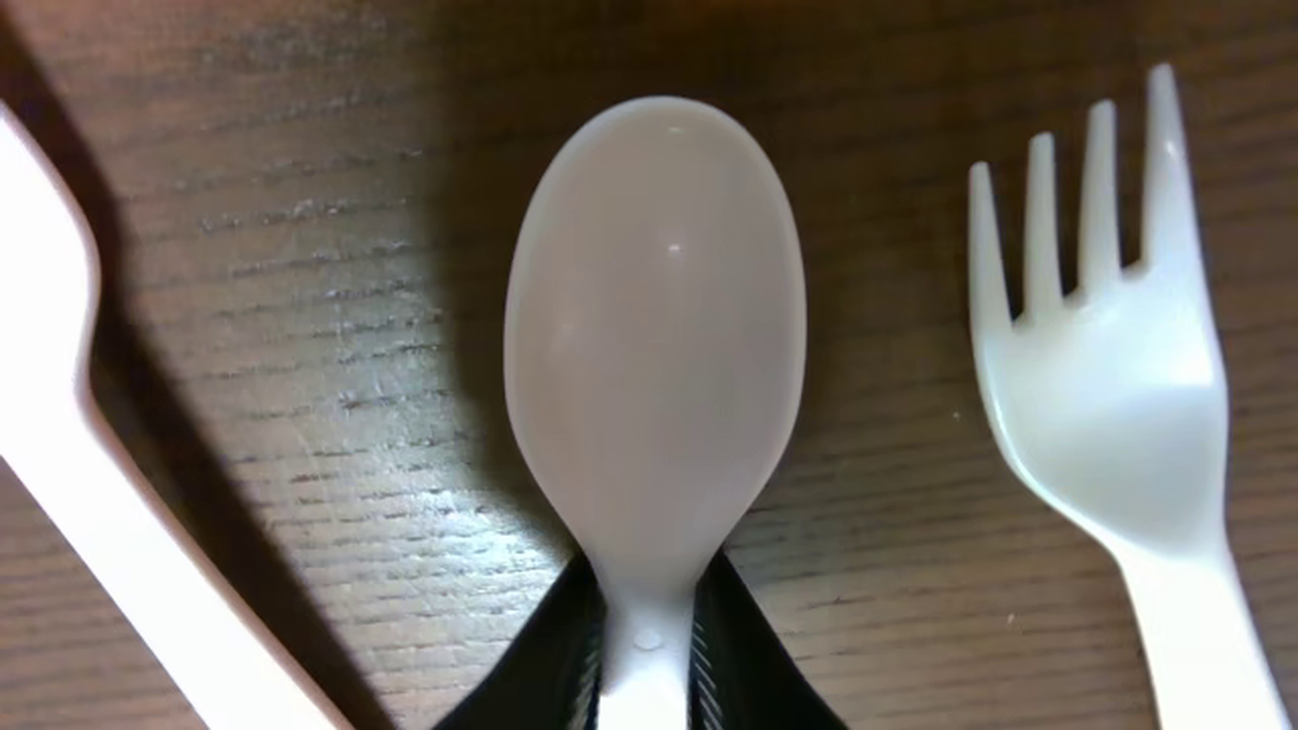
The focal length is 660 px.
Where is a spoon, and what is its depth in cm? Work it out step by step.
Pixel: (656, 307)
Endpoints: (510, 412), (796, 412)
Span in pixels = 796 - 510 = 286 px
Actual span ≈ 3.5 cm
Depth = focal length · actual span / span in pixels = 660 · 3.5 / 286 = 8.1 cm
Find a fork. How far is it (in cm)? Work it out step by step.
Pixel: (1102, 372)
Endpoints: (994, 437), (1226, 396)
Span in pixels = √((1226 - 994)² + (437 - 396)²) = 236 px
Actual span ≈ 2.8 cm
Depth = focal length · actual span / span in pixels = 660 · 2.8 / 236 = 7.8 cm
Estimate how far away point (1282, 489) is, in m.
0.089
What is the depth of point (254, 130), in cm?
7.0
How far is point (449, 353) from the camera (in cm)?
8.1
